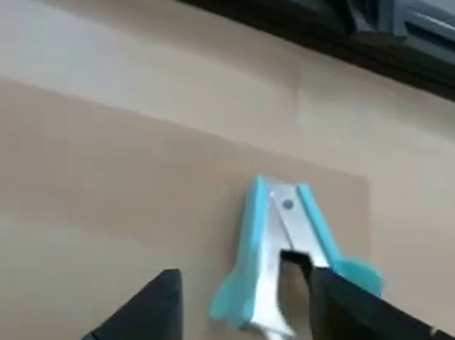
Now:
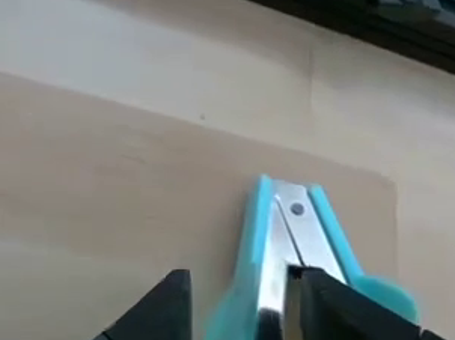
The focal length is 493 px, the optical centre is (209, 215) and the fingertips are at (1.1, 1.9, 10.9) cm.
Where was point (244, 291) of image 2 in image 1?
[246, 270]
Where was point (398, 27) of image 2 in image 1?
[372, 50]
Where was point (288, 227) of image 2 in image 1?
[281, 219]
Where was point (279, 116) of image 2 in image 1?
[269, 125]
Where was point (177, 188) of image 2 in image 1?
[182, 183]
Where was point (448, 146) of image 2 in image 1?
[416, 152]
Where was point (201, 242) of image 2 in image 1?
[205, 227]
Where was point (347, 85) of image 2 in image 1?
[329, 98]
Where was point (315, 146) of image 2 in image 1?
[301, 151]
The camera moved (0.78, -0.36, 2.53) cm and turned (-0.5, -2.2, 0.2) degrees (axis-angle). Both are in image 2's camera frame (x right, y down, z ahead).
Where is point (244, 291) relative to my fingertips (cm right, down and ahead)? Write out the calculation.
In image 1: (246, 270)
Lens distortion: small
With the camera's turn undone = (246, 270) rotated by (0.5, 2.2, -0.2) degrees = (265, 266)
Parallax in y = 266 - 291 = -25 px
Pixels from centre = 266 - 215 = 51 px
Depth = (focal length × move down - pixels from centre × move ahead) / parallax = (493 × (-0.36) - 51 × 2.53) / (-25) = (-177.48 - 129.03) / (-25) = -306.51 / (-25) = 12.3 cm
Right of the camera = (x - centre x) × depth / focal length = (244 - 209) × 12.3 / 493 = 0.9 cm
Down from the camera = (y - centre y) × depth / focal length = (291 - 215) × 12.3 / 493 = 1.9 cm
From the fingertips = (right, down, depth) - fingertips = (0.9, 1.9, 12.3) - (1.1, 1.9, 10.9) = (-0.2, 0.0, 1.4) cm
Between the fingers? maybe
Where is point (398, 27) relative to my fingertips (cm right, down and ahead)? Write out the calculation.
In image 1: (372, 50)
Lens distortion: small
With the camera's turn undone = (372, 50) rotated by (0.5, 2.2, -0.2) degrees = (393, 42)
Parallax in y = 42 - 27 = 15 px
Pixels from centre = 42 - 215 = -173 px
Depth = (focal length × move down - pixels from centre × move ahead) / parallax = (493 × (-0.36) - (-173) × 2.53) / 15 = (-177.48 - (-437.69)) / 15 = 260.21 / 15 = 17.3 cm
Right of the camera = (x - centre x) × depth / focal length = (398 - 209) × 17.3 / 493 = 6.6 cm
Down from the camera = (y - centre y) × depth / focal length = (27 - 215) × 17.3 / 493 = -6.6 cm
From the fingertips = (right, down, depth) - fingertips = (6.6, -6.6, 17.3) - (1.1, 1.9, 10.9) = (5.5, -8.5, 6.4) cm
Between the fingers? no
